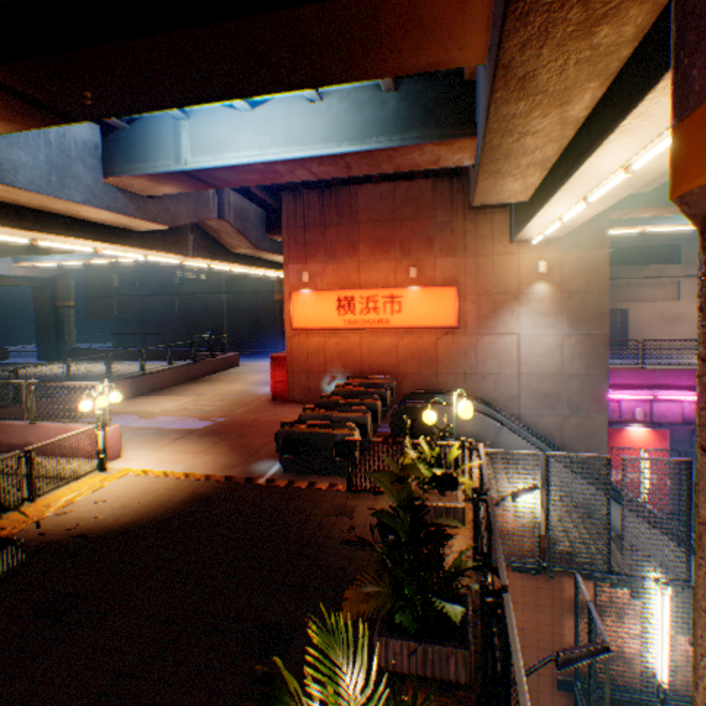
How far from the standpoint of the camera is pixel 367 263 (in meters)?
18.6

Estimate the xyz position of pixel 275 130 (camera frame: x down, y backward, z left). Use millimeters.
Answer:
(-5414, -11017, 1886)

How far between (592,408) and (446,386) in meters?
5.21

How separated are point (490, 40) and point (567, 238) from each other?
12.7 meters

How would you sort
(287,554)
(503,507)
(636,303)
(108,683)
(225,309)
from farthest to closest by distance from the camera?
(225,309), (636,303), (503,507), (287,554), (108,683)

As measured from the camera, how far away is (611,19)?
4461 mm

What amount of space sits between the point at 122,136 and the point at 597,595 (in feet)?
50.8

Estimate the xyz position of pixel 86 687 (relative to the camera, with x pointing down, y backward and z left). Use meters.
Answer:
(3.66, -5.25, 2.93)

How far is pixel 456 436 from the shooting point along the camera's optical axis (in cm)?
1418

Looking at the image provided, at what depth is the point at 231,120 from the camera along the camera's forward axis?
1122 centimetres

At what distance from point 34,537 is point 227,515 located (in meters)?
3.46

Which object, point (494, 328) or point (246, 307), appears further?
point (246, 307)

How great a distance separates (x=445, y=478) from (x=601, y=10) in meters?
7.23

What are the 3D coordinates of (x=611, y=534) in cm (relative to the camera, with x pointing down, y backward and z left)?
(479, -1300, -688)

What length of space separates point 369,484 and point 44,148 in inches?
423

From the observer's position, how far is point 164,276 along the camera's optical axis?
4787 cm

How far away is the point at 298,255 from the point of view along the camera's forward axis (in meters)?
19.1

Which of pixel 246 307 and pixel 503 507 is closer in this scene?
pixel 503 507

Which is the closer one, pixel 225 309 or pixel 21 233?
pixel 21 233

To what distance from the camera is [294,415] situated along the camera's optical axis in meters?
17.6

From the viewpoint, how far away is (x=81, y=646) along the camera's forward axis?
586 cm

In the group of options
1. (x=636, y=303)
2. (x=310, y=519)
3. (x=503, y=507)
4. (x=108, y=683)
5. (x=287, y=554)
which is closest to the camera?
(x=108, y=683)

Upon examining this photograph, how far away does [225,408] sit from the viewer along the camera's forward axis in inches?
749
